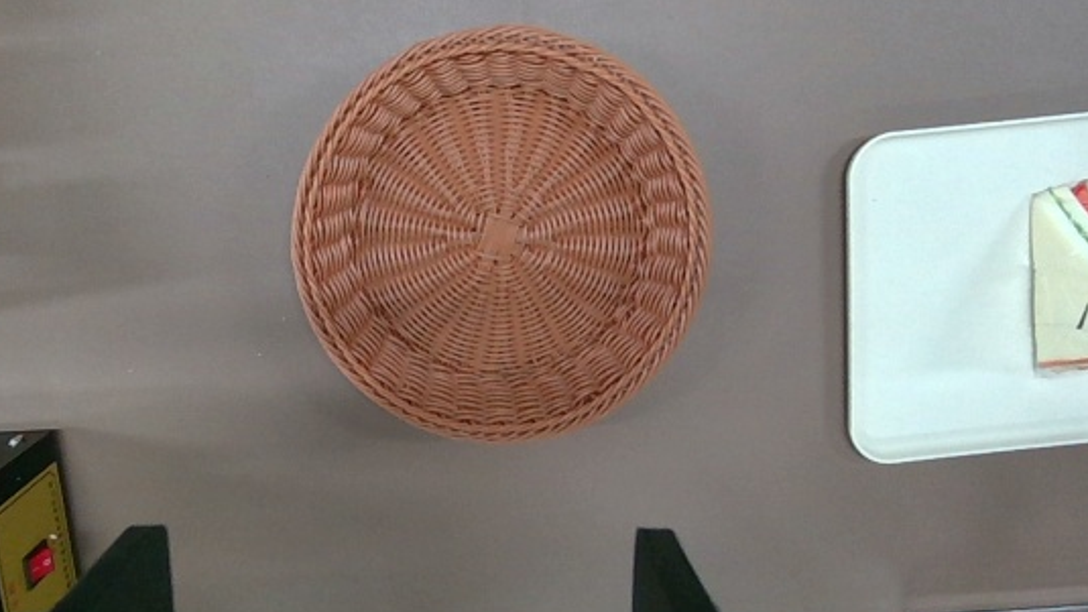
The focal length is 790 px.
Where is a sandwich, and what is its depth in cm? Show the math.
Pixel: (1072, 279)
Edges: (1069, 181), (1069, 371)
Span in pixels = 371 - 181 = 190 px
Physical span ≈ 15.2 cm
Distance = focal length · physical span / span in pixels = 790 · 15.2 / 190 = 63.2 cm
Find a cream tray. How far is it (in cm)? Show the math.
Pixel: (950, 299)
Edges: (978, 128), (981, 453)
Span in pixels = √((981 - 978)² + (453 - 128)²) = 325 px
Physical span ≈ 26.3 cm
Distance = focal length · physical span / span in pixels = 790 · 26.3 / 325 = 63.9 cm
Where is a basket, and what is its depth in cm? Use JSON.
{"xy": [501, 234], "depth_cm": 59.3}
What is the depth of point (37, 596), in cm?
58.3
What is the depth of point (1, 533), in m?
0.542
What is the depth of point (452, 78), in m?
0.554
